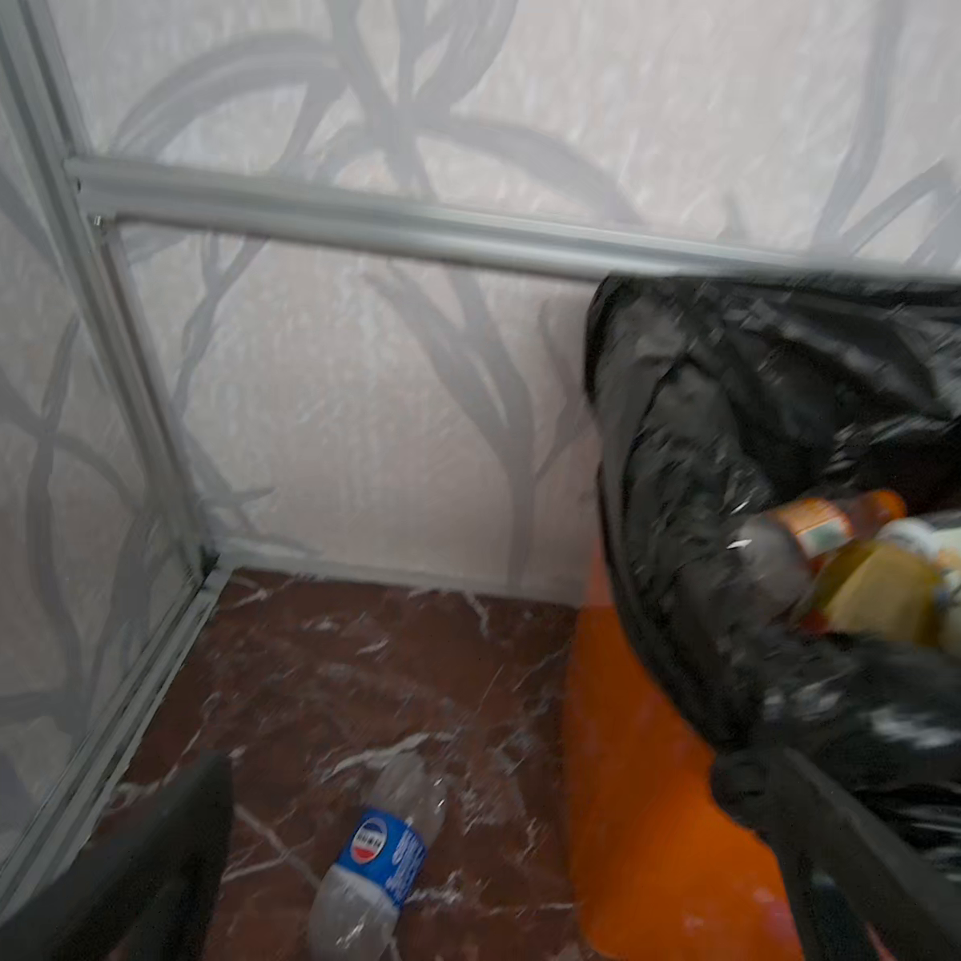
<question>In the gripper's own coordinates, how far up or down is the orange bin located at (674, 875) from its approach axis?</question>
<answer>down by 8.2 inches</answer>
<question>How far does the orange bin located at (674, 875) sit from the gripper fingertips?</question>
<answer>9.8 inches</answer>
